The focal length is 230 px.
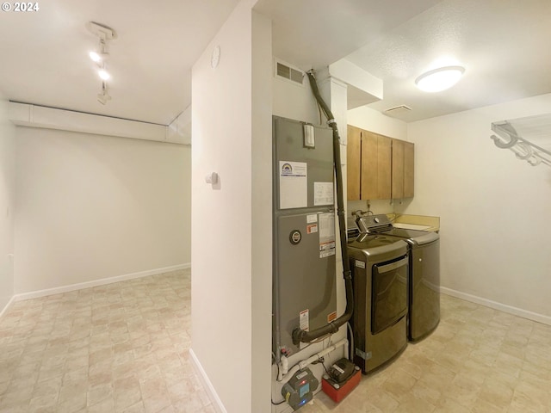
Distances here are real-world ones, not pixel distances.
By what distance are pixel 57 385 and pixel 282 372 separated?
5.96 ft

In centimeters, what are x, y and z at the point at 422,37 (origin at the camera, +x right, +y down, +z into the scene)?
(107, -123, 167)

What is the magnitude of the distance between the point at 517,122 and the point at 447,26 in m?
1.49

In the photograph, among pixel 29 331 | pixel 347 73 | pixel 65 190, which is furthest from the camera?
pixel 65 190

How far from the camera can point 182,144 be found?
176 inches

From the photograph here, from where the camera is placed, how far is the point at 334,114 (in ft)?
6.04

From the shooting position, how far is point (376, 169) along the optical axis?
9.11 feet

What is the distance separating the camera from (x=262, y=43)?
1.24 metres

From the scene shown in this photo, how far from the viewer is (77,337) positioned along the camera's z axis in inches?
94.7

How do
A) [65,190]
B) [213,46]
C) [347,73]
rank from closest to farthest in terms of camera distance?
[213,46], [347,73], [65,190]

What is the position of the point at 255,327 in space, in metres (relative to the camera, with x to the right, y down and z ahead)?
(-0.11, 0.66, 1.25)

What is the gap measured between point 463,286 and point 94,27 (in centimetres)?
485

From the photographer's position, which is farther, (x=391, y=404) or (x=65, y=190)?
(x=65, y=190)

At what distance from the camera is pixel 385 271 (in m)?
1.89

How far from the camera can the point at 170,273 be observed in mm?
4363

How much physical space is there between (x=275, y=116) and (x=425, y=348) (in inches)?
101

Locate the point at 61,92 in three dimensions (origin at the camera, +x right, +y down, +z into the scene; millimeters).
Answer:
(-2386, -1272, 2564)

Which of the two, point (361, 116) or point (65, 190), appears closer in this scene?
point (361, 116)

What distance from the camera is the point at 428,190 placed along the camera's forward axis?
355 cm

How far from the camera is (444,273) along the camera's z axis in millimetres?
3459

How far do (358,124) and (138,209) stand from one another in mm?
3838

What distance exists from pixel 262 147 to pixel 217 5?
0.90 m

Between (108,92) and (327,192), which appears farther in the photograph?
(108,92)
